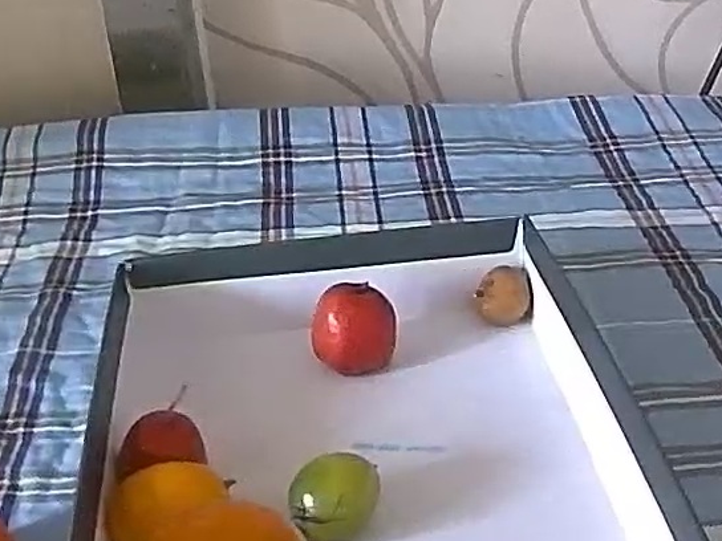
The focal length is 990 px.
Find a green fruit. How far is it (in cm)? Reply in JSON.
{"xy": [336, 489], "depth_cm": 30.0}
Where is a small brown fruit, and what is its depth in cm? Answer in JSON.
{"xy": [506, 292], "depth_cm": 39.0}
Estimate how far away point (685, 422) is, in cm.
33.7
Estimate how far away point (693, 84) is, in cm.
66.6
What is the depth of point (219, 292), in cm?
41.2
